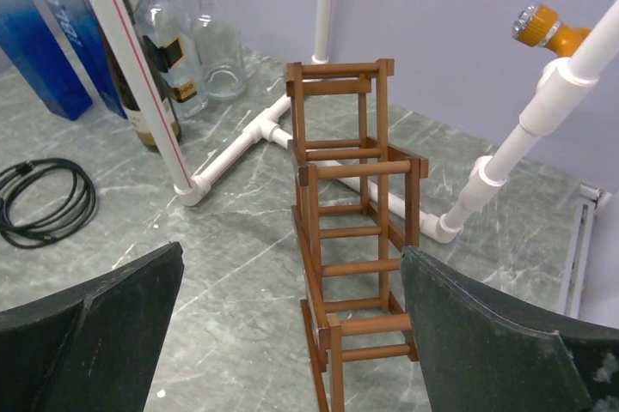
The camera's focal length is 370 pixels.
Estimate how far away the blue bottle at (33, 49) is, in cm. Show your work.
Physical span ≈ 7.6 cm
Edge pixels: (15, 64), (53, 35)
Span in the image = √((53 − 15)² + (64 − 35)²) = 48 px
Depth = focal length × physical span / span in the image = 370 × 7.6 / 48 = 58.6 cm
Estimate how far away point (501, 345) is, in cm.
7.1
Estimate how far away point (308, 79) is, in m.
0.525
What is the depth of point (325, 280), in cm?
55.3
